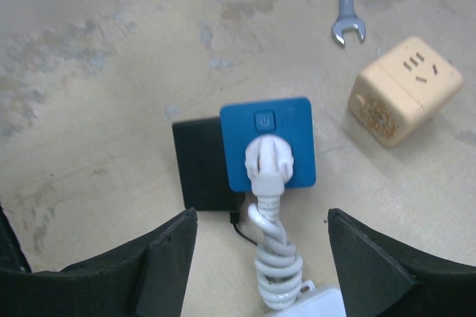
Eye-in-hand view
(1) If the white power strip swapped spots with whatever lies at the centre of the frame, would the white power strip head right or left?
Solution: Left
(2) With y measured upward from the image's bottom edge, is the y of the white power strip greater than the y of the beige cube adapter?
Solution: No
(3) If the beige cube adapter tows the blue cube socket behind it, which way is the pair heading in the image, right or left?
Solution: Right
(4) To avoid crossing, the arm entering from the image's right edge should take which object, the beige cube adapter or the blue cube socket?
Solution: The beige cube adapter
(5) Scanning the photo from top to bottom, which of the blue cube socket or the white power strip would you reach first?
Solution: The blue cube socket
